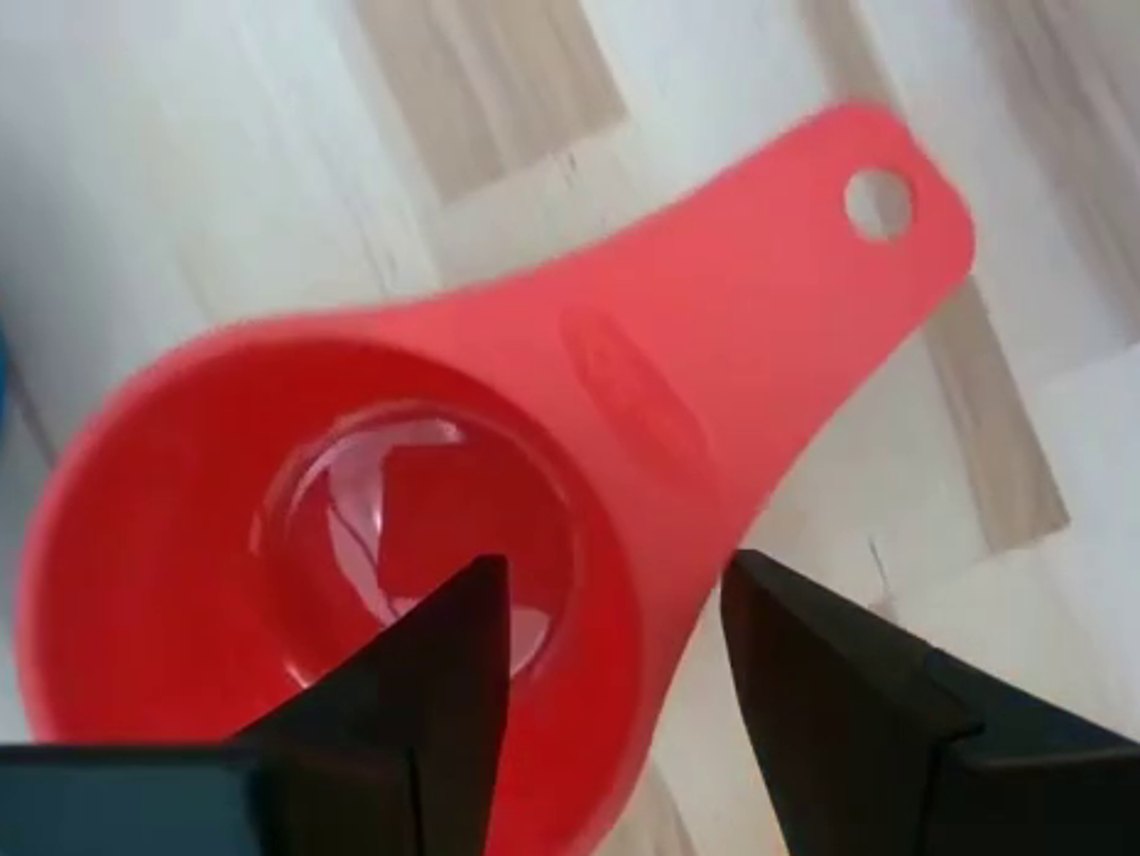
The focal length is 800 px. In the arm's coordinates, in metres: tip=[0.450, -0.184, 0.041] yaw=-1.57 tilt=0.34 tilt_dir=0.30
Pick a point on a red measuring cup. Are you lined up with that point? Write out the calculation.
Red measuring cup: pixel (560, 418)
Going straight down, the gripper lands at: (615, 588)
Offset right in the image ≈ -0.006 m
Offset up in the image ≈ 0.023 m
Image right, in the arm's axes = (cos(yaw), sin(yaw)) = (cos(-1.57), sin(-1.57)) = (0.001, -1.000)
Image up, in the arm's axes = (-sin(yaw), cos(yaw)) = (1.000, 0.001)
Move = offset right × image right + offset up × image up = -0.006 × (0.001, -1.000) + 0.023 × (1.000, 0.001) = (0.023, 0.006) m
Target = tip + move = (0.450, -0.184) + (0.023, 0.006) = (0.473, -0.178) m
Distance to move = √(0.023² + 0.006²) = 0.024 m
Lined up (within 0.02 m)? 0.024 ≥ 0.02, so no
